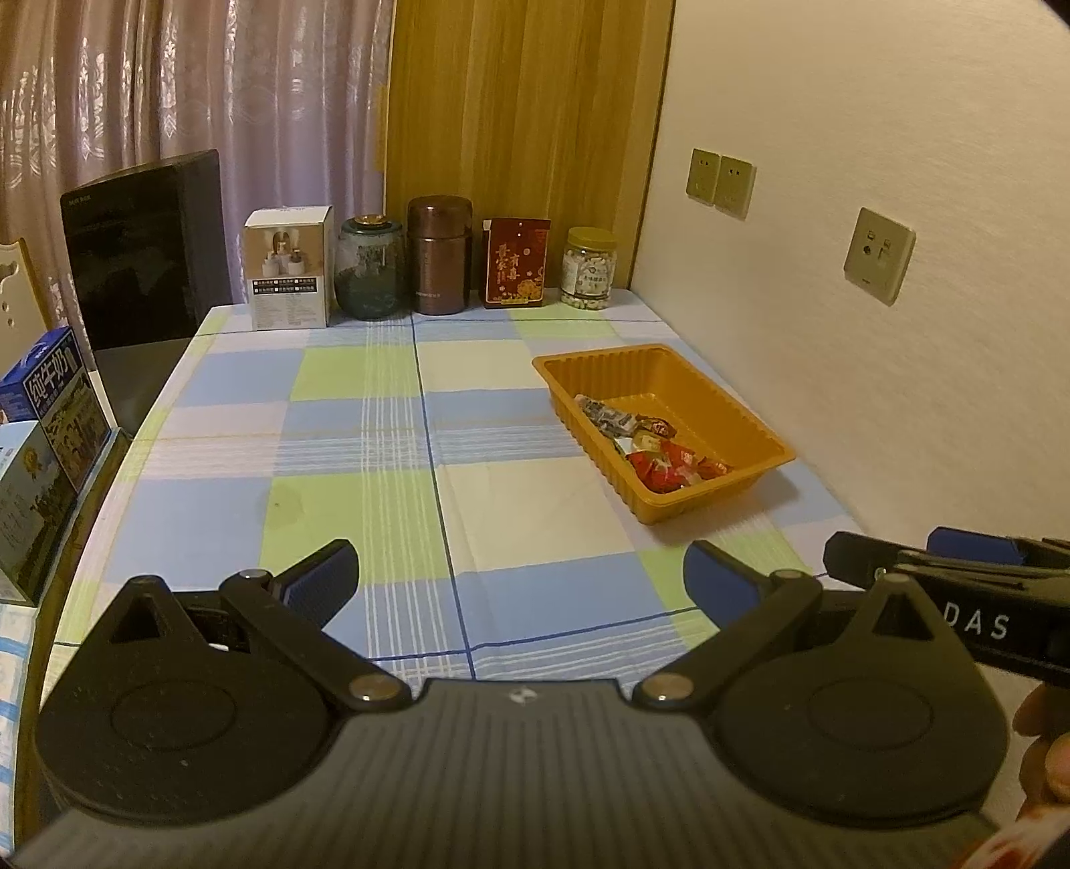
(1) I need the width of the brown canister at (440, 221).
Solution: roughly 10.5 cm
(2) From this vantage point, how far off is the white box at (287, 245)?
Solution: roughly 67.9 cm
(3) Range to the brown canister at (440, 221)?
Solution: roughly 76.3 cm
